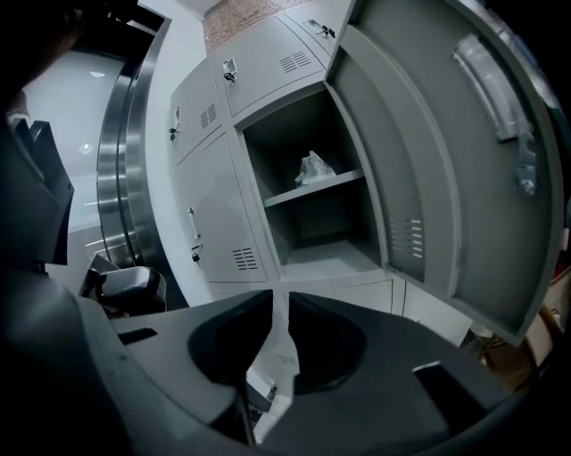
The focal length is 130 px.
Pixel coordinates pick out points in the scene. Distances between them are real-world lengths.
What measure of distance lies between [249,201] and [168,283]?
390mm

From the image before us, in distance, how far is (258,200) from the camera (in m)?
0.327

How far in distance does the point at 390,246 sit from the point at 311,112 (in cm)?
40.7

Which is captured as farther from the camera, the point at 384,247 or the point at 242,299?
the point at 384,247

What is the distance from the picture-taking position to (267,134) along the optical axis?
1.302 feet

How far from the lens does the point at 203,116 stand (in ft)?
1.055

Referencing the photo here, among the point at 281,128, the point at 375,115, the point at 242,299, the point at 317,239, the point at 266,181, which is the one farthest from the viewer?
the point at 317,239

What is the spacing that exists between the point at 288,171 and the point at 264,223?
0.438 m

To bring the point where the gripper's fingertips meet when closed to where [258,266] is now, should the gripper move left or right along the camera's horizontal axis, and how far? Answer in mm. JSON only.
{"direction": "left", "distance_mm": 62}

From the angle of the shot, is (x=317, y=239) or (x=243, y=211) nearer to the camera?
(x=243, y=211)

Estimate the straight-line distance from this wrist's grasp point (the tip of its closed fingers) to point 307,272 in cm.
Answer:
25.4

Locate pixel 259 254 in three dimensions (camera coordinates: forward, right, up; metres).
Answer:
(0.340, -0.064, -0.071)

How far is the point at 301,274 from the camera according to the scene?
0.341m

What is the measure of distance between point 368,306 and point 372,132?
0.366 meters

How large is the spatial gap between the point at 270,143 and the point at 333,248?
0.471 meters

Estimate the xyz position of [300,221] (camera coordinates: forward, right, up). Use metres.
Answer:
(0.718, 0.087, 0.030)

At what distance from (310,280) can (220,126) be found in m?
0.476

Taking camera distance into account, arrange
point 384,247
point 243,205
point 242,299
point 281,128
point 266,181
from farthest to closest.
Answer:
1. point 266,181
2. point 281,128
3. point 243,205
4. point 384,247
5. point 242,299

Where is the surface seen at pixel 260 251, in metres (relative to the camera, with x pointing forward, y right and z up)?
(0.335, -0.059, -0.063)

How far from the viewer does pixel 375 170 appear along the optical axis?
0.690 feet

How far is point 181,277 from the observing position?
0.406 m

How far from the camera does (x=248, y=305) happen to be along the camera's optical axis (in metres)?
0.075

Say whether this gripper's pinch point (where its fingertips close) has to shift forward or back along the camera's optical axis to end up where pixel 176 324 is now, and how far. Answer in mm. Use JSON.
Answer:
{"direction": "back", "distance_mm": 67}

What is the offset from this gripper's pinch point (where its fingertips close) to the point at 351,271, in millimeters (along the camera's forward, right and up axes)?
(172, 162, -48)

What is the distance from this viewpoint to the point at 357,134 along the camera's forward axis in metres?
0.207

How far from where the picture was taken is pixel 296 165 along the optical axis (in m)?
0.641

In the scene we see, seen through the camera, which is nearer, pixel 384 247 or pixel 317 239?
pixel 384 247
